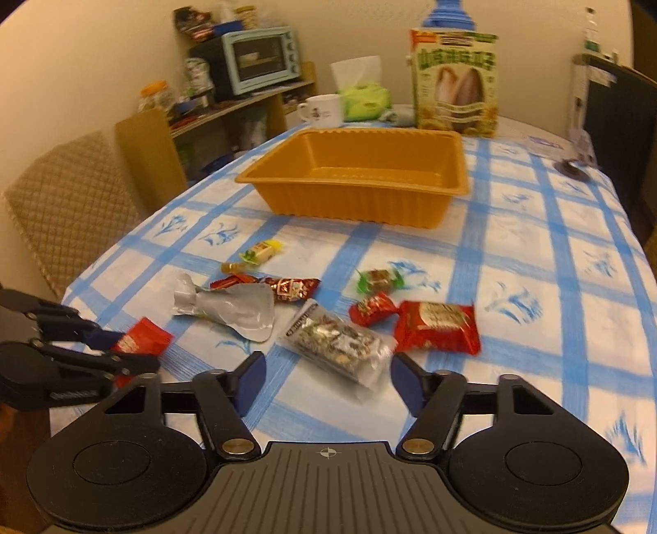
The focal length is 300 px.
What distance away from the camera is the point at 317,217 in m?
0.384

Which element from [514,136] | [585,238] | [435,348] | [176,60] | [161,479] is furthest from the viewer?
[176,60]

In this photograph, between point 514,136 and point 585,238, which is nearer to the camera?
point 585,238

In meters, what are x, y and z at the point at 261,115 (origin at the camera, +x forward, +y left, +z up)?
(1.243, 0.307, 0.778)

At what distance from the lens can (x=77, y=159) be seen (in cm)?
70.2

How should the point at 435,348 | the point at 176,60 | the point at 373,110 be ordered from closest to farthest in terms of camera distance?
the point at 435,348 → the point at 373,110 → the point at 176,60

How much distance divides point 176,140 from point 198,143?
0.141 meters

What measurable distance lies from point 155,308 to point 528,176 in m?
0.593

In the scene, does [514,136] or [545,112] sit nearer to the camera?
[514,136]

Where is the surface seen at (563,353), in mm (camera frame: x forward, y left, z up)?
(200, -201, -58)

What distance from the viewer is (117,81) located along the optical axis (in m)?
0.823

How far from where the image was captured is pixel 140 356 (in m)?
0.208

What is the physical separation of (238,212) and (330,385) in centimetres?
30.5

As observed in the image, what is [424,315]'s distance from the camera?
21.7 cm

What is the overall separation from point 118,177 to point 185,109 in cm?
38.2

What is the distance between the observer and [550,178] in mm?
423

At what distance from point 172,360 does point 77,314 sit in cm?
10.0

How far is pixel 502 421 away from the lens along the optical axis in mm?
60

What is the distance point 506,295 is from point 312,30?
5.101 feet

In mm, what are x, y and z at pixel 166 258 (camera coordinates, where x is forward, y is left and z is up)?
(371, 216, 35)

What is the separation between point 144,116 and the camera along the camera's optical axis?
2.591 feet

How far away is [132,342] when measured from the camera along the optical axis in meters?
0.217

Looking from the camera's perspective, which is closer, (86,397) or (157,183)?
(86,397)
